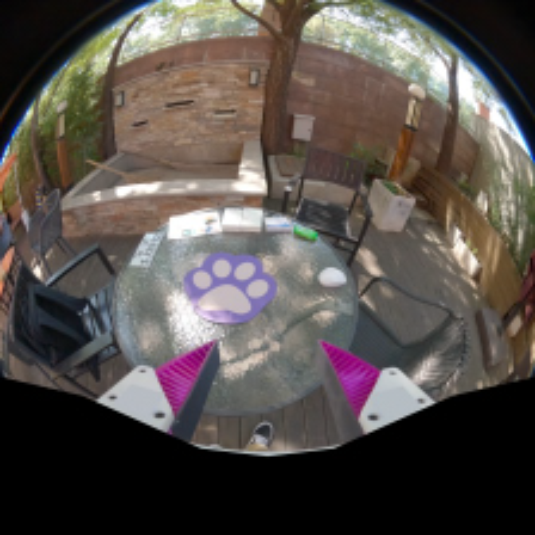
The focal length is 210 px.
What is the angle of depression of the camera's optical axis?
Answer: About 46 deg.
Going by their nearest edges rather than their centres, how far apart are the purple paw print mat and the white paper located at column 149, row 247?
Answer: About 14 centimeters.
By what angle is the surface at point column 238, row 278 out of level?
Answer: About 3 deg.
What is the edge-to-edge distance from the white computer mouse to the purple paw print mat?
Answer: About 14 centimeters.
